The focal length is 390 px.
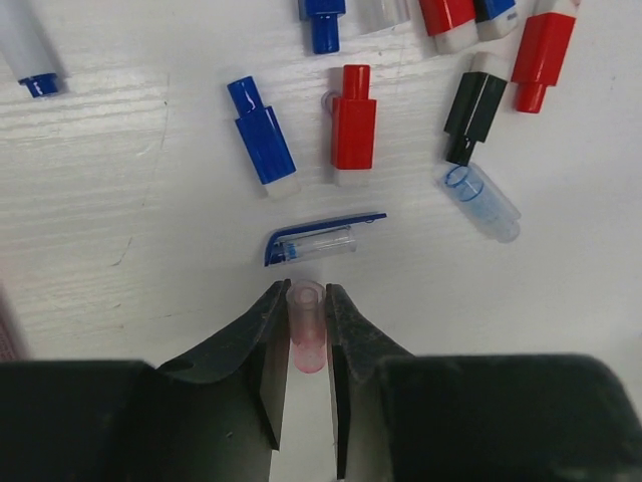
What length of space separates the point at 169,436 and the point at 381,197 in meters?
0.126

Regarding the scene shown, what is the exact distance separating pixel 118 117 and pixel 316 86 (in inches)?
2.55

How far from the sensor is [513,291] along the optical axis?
18.9cm

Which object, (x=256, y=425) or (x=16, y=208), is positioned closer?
(x=256, y=425)

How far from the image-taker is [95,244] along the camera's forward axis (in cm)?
13.4

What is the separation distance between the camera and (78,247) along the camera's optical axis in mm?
133

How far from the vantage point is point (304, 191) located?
146 millimetres

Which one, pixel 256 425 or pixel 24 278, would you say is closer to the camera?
pixel 256 425

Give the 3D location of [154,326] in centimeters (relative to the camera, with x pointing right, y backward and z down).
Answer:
(-6.5, -15.0, 3.1)

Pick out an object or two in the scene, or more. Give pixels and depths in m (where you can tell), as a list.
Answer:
- red cap (353, 125): 0.130 m
- clear blue-tinted tube (482, 202)
- blue clip (321, 239): 0.152 m
- black cap (475, 105): 0.141 m
- blue cap (264, 146): 0.127 m

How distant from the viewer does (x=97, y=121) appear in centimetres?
12.2

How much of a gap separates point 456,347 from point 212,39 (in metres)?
0.168

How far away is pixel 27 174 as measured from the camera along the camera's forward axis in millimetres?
122

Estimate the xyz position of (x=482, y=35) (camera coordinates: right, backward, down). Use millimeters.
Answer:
(57, -140, -76)

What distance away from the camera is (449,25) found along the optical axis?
0.129 metres

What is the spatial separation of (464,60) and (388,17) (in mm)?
34

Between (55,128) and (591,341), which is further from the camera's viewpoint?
(591,341)

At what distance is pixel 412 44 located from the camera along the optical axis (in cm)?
13.8
